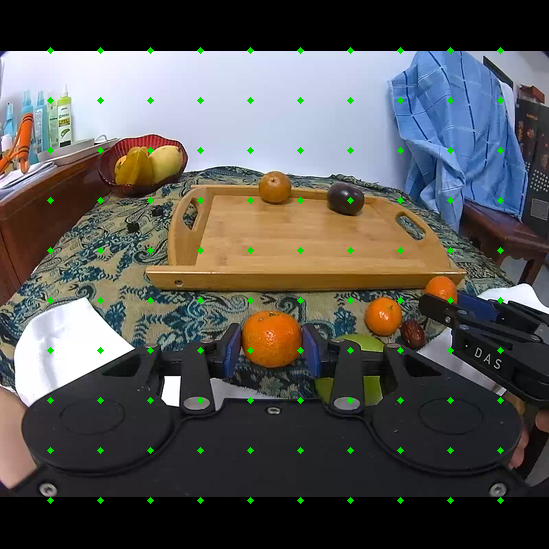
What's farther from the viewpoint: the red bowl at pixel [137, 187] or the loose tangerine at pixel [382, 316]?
red bowl
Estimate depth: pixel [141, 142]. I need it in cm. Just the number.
56
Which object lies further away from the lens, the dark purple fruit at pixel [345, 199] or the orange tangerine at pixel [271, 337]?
dark purple fruit
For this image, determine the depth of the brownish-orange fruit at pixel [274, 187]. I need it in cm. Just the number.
40
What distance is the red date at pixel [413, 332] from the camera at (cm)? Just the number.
21
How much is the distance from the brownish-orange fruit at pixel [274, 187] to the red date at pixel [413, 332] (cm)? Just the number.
30
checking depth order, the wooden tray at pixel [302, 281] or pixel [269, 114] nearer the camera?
wooden tray at pixel [302, 281]
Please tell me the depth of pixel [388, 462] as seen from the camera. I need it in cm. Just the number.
4
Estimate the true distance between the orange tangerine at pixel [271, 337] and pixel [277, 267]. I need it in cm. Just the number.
12
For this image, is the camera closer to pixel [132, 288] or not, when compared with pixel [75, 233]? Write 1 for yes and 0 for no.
1
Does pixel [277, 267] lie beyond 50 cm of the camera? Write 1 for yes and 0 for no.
0
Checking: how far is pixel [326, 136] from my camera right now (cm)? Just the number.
74
